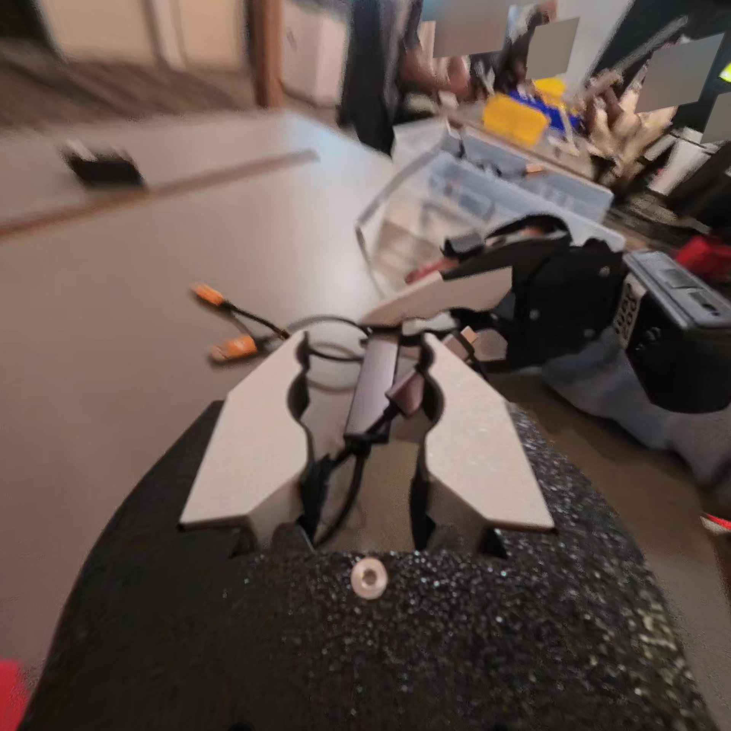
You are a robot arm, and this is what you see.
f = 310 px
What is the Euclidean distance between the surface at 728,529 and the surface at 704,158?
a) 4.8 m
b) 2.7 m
a
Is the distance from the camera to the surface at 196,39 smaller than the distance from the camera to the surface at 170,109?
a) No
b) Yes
a
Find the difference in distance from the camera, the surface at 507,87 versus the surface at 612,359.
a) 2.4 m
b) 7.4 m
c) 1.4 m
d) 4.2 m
a
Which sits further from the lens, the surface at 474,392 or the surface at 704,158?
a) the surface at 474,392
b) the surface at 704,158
b
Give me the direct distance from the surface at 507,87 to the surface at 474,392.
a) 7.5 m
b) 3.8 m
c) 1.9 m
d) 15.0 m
b
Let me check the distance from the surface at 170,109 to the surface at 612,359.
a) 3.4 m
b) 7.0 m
a
